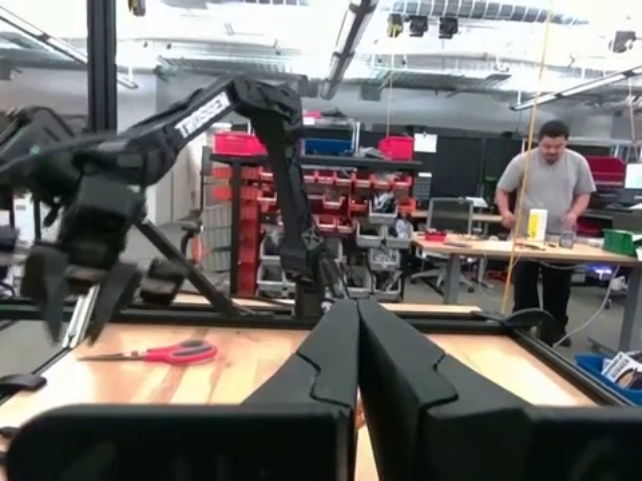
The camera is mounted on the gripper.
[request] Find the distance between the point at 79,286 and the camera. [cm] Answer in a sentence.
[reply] In camera coordinates, the point at 79,286 has a depth of 39.2 cm.
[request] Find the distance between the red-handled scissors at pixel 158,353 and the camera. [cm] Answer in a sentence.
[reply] In camera coordinates, the red-handled scissors at pixel 158,353 has a depth of 61.9 cm.
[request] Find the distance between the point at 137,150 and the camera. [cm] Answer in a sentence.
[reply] In camera coordinates, the point at 137,150 has a depth of 46.1 cm.
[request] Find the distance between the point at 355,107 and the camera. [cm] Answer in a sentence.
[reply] In camera coordinates, the point at 355,107 has a depth of 498.4 cm.
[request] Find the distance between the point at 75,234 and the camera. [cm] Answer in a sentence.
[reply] In camera coordinates, the point at 75,234 has a depth of 37.8 cm.
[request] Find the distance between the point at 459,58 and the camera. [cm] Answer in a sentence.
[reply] In camera coordinates, the point at 459,58 has a depth of 481.3 cm.
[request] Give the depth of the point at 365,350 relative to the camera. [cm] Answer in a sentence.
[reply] The camera sees the point at 365,350 at a depth of 8.6 cm.
